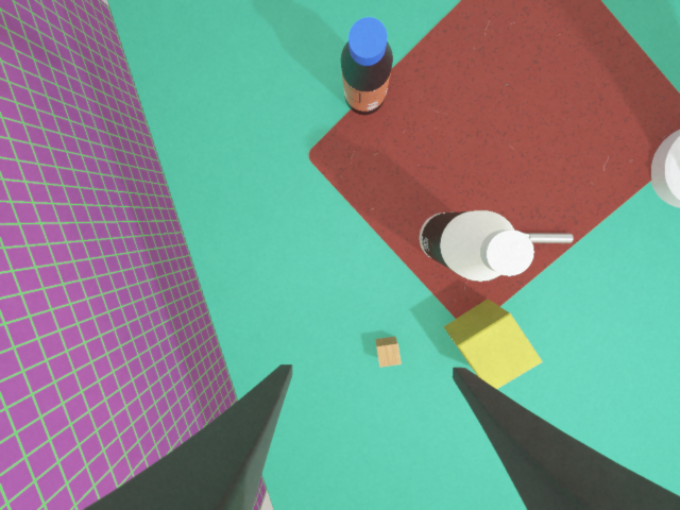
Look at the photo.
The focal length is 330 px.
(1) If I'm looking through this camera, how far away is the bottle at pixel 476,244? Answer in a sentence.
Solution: Measured from the camera, the bottle at pixel 476,244 is 0.244m away.
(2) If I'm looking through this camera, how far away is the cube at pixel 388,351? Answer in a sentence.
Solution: Measured from the camera, the cube at pixel 388,351 is 0.388m away.
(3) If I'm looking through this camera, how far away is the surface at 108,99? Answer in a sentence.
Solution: Measured from the camera, the surface at 108,99 is 0.672m away.
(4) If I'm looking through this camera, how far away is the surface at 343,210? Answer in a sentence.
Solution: Measured from the camera, the surface at 343,210 is 0.397m away.
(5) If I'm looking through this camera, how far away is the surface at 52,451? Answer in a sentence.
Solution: Measured from the camera, the surface at 52,451 is 0.395m away.
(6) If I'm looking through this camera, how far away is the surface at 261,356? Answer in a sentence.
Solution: Measured from the camera, the surface at 261,356 is 0.424m away.
